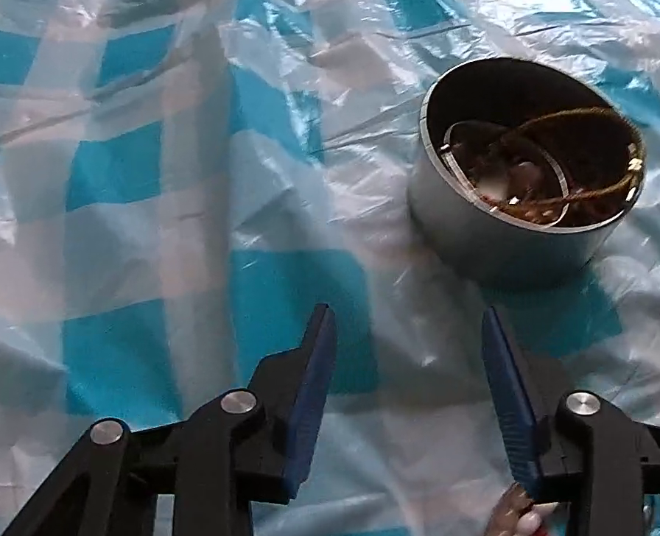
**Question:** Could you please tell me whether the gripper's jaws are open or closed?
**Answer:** Open

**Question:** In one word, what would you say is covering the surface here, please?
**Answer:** Tablecloth

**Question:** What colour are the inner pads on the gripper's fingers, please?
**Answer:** Dark blue

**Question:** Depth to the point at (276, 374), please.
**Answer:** Approximately 9.6cm.

